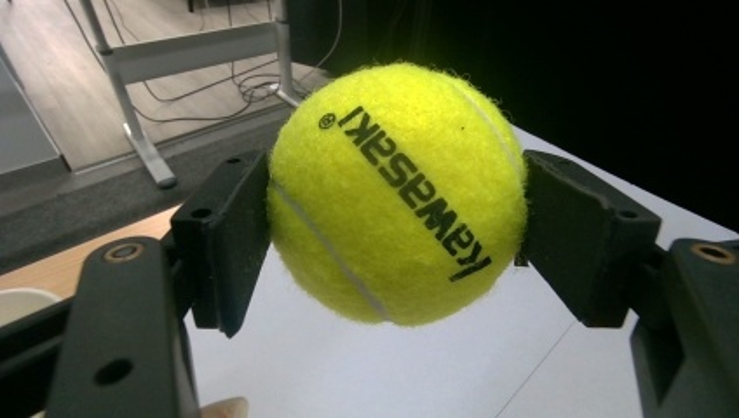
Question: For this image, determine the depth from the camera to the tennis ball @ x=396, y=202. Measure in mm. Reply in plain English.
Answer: The tennis ball @ x=396, y=202 is at a depth of 88 millimeters.

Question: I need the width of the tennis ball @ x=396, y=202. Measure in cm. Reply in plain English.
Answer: Side to side, the width of the tennis ball @ x=396, y=202 is about 6.8 centimeters.

